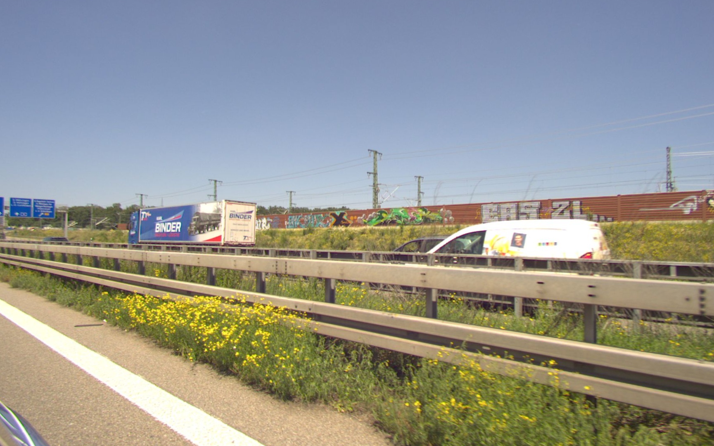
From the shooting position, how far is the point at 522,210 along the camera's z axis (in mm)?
36608

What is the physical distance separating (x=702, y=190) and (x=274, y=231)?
29475 mm

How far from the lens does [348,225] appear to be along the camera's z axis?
1962 inches

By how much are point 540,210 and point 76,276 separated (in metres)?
34.4

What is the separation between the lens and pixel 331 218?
51943mm

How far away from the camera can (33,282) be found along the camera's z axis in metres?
11.2

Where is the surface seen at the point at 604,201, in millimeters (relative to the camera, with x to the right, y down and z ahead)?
(19333, -1649, 32569)

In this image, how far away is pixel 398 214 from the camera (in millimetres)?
45284

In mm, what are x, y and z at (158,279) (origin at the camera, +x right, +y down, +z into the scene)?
(-4423, 1228, 9078)

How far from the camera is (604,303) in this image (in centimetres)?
289

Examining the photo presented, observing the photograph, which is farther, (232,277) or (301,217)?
(301,217)

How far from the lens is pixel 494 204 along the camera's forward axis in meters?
38.3

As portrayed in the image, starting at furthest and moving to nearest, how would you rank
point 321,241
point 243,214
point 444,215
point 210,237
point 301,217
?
point 301,217, point 321,241, point 444,215, point 210,237, point 243,214

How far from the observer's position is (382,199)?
62.2 metres

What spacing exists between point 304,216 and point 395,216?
15.1 m

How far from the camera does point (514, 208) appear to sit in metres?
37.2

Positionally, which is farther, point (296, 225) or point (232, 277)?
point (296, 225)

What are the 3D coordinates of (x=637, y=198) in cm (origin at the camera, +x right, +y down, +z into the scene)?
(2095, -178, 3116)

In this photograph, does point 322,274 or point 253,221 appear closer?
point 322,274

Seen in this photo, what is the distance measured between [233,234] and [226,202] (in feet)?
7.25

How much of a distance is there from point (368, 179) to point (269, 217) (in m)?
32.4

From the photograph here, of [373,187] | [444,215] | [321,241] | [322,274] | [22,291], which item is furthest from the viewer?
[373,187]

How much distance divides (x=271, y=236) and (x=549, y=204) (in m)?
23.5
